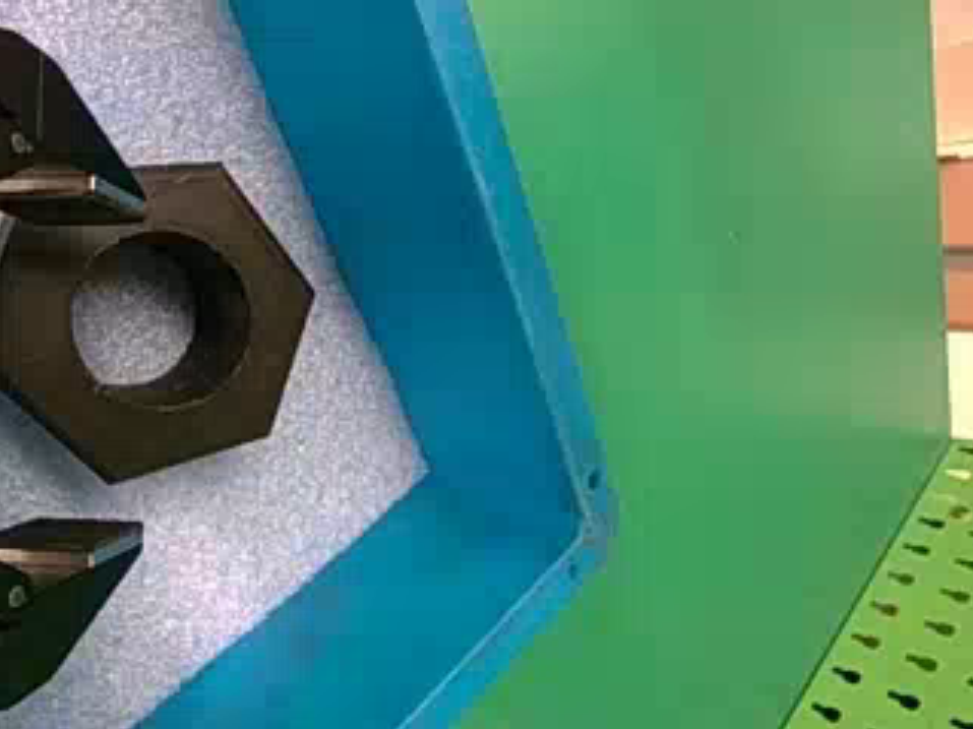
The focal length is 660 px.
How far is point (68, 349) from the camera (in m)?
0.181
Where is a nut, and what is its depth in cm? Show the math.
Pixel: (138, 428)
Opposite edges: (4, 389), (292, 262)
Apparent size = √((292 - 4)² + (389 - 262)²) = 315 px
Physical size ≈ 8.9 cm
Distance from the camera = focal length · physical size / apparent size = 660 · 8.9 / 315 = 18.6 cm
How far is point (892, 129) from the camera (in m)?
0.621
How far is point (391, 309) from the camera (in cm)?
26.4
